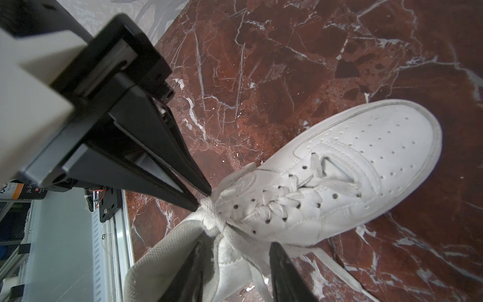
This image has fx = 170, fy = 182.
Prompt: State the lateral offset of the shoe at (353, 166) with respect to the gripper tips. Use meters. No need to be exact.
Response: Right 0.09 m

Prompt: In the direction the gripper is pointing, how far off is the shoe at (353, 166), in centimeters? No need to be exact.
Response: 4 cm

